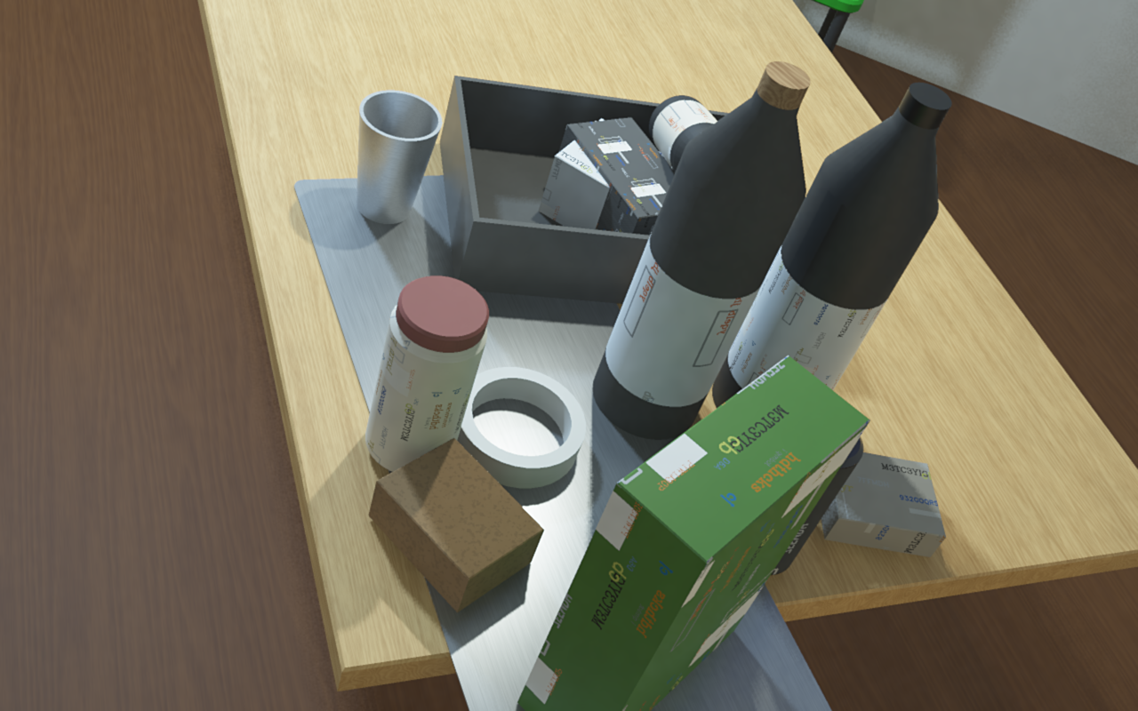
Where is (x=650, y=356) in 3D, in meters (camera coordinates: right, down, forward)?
(0.060, 0.001, 0.910)

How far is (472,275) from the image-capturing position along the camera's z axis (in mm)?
1021

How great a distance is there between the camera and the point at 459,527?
812mm

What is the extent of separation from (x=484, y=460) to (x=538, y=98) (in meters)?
0.400

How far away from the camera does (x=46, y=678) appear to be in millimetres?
1626

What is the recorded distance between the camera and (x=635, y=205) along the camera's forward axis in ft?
3.442

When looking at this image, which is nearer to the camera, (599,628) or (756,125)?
(599,628)

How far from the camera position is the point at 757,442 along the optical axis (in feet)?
2.190

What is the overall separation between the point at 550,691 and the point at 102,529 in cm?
124.8

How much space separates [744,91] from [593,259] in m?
0.443

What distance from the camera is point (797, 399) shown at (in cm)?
69.9

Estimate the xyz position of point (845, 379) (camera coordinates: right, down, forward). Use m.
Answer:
(0.241, 0.021, 1.078)

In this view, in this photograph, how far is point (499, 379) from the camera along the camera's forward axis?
3.076 ft

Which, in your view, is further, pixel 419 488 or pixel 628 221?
pixel 628 221

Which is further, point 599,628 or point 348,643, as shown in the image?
point 348,643

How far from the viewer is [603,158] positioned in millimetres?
1085

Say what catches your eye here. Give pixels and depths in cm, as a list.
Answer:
- bottle (844,249): 85.9 cm
- box (886,507): 94.3 cm

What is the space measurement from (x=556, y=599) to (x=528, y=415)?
164 mm
